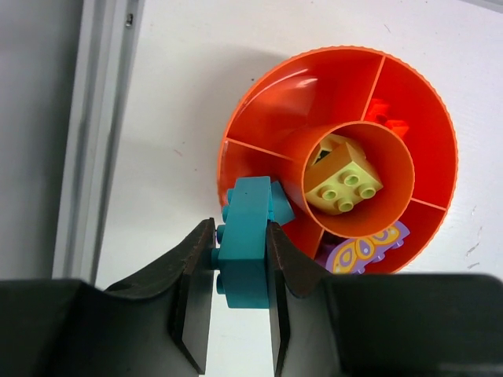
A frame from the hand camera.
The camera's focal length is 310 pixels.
Operator: how far is the hand from the teal brick seen at [244, 262] at the finger tips
In millimetres, please. No need to be exact.
Robot: 31 mm
Operator: State the distance between the gripper fingertips and the lime green brick seen at [343, 184]. In millimetres, please. No need to be exact.
Robot: 67 mm
